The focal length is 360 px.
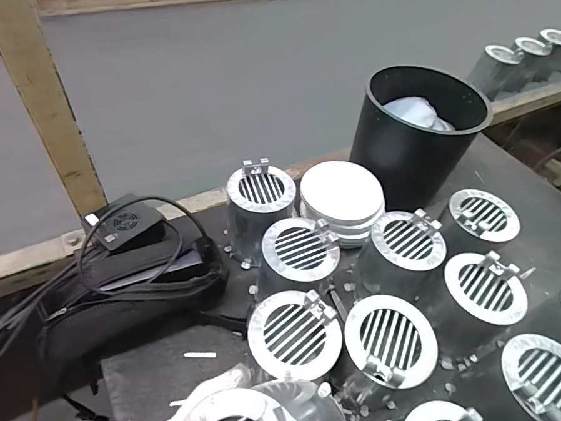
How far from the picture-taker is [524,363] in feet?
1.133

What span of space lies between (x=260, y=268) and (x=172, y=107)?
3.423 feet

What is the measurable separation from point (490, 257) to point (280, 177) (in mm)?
272

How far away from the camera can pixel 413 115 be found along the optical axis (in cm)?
56.5

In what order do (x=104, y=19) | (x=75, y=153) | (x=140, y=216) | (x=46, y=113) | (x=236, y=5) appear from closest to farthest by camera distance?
(x=46, y=113)
(x=75, y=153)
(x=140, y=216)
(x=104, y=19)
(x=236, y=5)

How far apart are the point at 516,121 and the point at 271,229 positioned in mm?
2221

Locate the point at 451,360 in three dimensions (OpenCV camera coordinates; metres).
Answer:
(0.214, 0.187, 0.448)

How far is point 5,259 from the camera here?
0.488 metres

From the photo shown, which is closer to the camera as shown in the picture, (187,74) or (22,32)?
(22,32)

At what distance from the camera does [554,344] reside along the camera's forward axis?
0.360 meters

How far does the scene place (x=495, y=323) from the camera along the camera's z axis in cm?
37.5

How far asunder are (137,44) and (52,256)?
88.7cm

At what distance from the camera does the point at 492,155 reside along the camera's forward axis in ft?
2.436

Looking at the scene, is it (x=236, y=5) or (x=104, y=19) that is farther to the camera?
(x=236, y=5)

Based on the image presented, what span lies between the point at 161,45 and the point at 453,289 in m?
1.171

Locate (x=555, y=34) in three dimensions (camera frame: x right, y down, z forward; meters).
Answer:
(0.782, -0.500, 1.021)

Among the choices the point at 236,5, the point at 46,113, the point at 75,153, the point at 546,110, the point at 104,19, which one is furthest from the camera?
the point at 546,110

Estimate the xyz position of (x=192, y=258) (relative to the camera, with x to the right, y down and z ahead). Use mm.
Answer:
(-111, 61, 450)

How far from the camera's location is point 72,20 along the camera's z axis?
104.7 cm

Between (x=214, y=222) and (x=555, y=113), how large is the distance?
2.186 metres

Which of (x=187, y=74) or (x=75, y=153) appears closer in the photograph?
(x=75, y=153)

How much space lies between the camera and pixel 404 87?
608 mm

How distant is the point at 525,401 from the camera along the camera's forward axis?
32.2cm
